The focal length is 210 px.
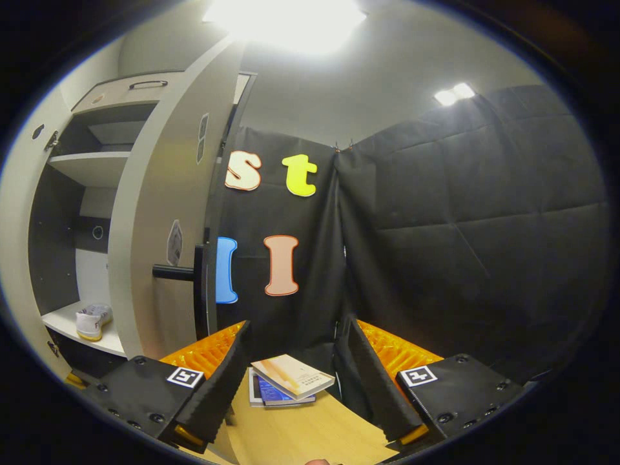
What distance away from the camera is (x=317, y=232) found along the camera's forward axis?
103.5 centimetres

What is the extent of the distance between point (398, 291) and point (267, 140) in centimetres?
102.8

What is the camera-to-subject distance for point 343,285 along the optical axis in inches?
38.21

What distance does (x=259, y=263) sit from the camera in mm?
864

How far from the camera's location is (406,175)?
2.284 ft

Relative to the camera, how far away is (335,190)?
1096 millimetres

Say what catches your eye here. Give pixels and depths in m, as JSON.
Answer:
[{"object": "black cloth wall", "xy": [466, 245], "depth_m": 0.468}]

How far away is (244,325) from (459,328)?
24.52 inches

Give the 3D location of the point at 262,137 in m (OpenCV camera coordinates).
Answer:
(-0.250, -0.582, 0.985)

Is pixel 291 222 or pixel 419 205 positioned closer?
pixel 419 205

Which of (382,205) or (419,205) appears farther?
(382,205)

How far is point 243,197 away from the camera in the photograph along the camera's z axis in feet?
2.864

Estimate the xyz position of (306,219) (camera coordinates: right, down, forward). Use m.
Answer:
(-0.017, -0.070, 1.016)

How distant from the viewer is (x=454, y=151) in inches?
20.18

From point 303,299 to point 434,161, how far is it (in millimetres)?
874

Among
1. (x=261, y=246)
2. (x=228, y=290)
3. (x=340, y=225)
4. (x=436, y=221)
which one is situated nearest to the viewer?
(x=436, y=221)

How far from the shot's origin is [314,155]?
3.644ft

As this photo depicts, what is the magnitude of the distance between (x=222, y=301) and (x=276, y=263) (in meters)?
0.307
